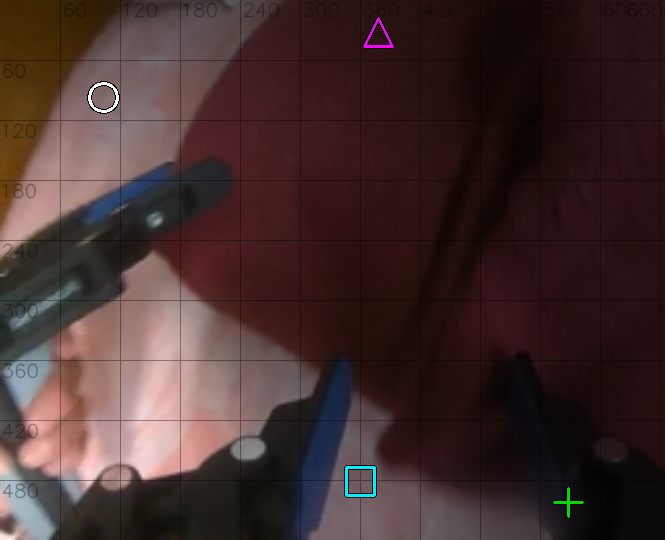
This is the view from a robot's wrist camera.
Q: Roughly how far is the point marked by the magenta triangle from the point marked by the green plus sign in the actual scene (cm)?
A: 23.1 centimetres
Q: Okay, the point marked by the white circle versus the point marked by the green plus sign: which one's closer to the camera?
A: the point marked by the green plus sign
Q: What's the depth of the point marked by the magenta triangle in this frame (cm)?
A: 21.9 centimetres
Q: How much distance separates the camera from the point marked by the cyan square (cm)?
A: 19.7 centimetres
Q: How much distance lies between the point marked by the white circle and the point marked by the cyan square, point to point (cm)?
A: 55.2 centimetres
